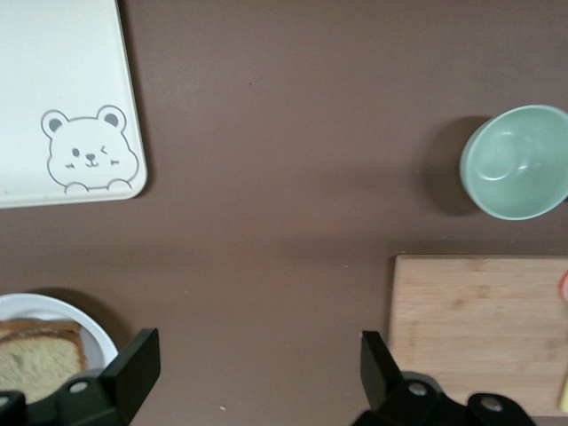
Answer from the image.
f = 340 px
Robot, how far are your fingertips from the bread @ (35,359), in centimeters? Answer in a sentence. Answer: The bread @ (35,359) lies roughly 43.4 centimeters from the fingertips.
Robot, how far are your fingertips from the plate @ (90,324), in centimeters? Answer in a sentence. Answer: The plate @ (90,324) lies roughly 38.8 centimeters from the fingertips.
